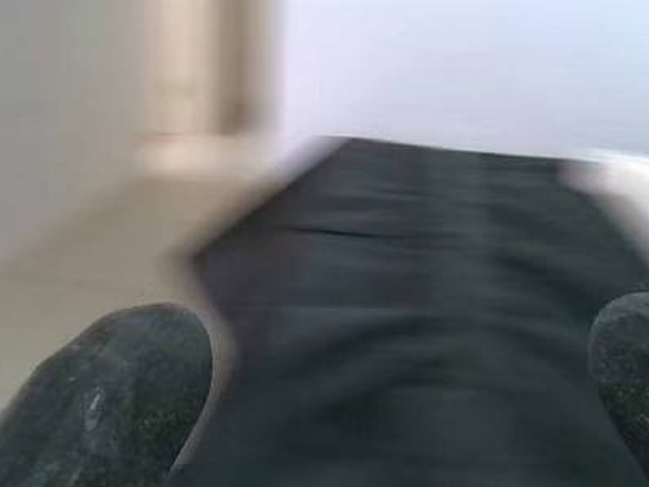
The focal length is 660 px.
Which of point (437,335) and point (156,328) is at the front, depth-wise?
Point (156,328), by the look of it.
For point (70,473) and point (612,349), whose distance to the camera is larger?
Point (612,349) is farther.
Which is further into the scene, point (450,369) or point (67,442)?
The more distant is point (450,369).
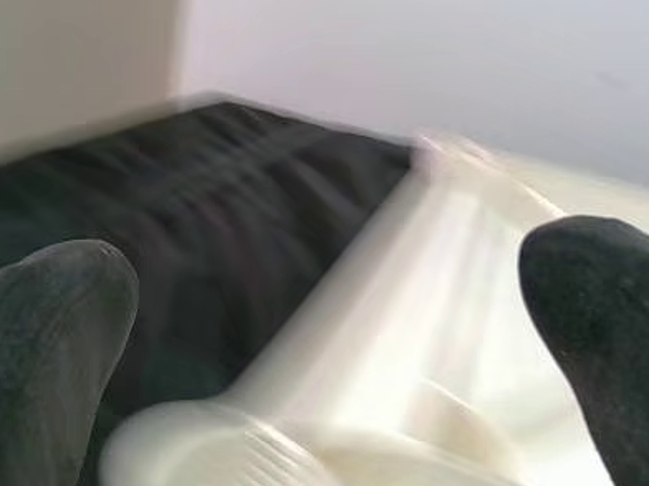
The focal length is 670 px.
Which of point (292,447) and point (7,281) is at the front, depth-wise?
Point (7,281), by the look of it.
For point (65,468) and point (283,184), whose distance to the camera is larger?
Point (283,184) is farther.
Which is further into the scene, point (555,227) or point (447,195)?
The more distant is point (447,195).
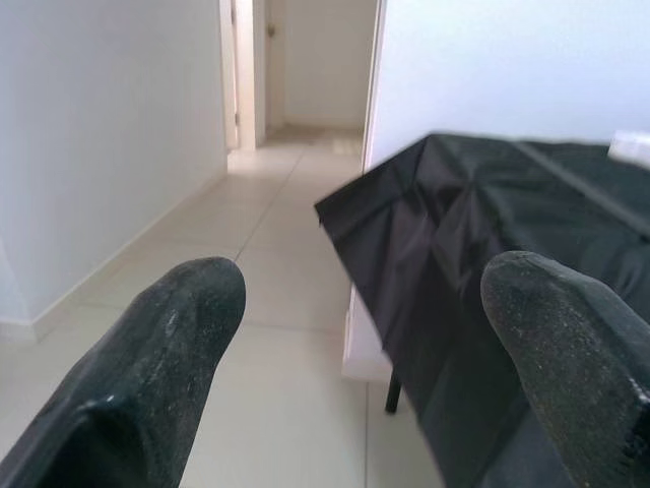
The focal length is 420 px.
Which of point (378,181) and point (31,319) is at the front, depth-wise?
Point (378,181), by the look of it.
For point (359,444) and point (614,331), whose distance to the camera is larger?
Point (359,444) is farther.
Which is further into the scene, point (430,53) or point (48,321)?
The more distant is point (48,321).
